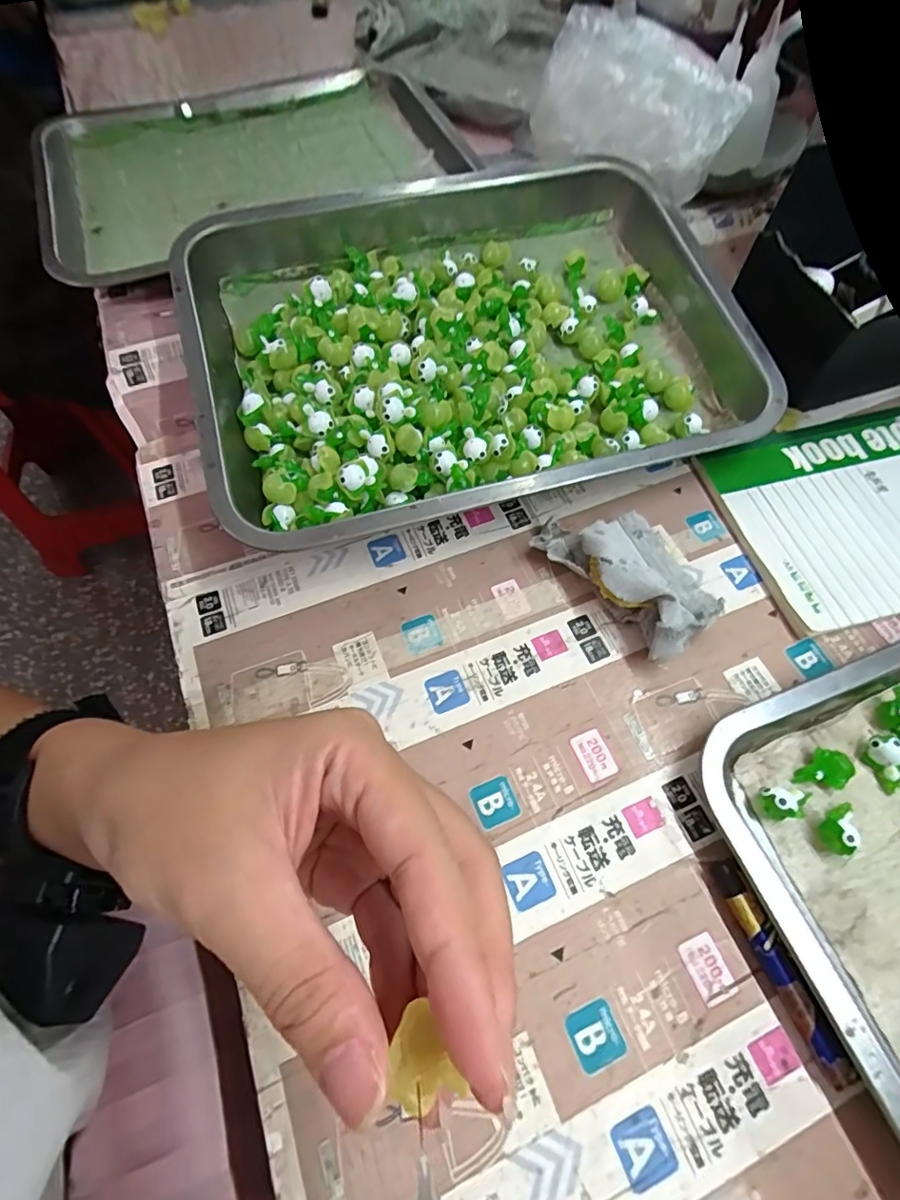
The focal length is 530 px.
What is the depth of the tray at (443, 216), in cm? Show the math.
Edges: (200, 458), (772, 356)
Actual span ≈ 40.6 cm
Span in the image = √((772 - 200)² + (458 - 356)²) = 581 px
Distance = focal length · actual span / span in the image = 530 · 40.6 / 581 = 37.0 cm
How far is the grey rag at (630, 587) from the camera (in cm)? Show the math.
Edges: (549, 522), (684, 650)
Actual span ≈ 10.5 cm
Span in the image = √((684 - 549)² + (650 - 522)²) = 186 px
Distance = focal length · actual span / span in the image = 530 · 10.5 / 186 = 29.9 cm
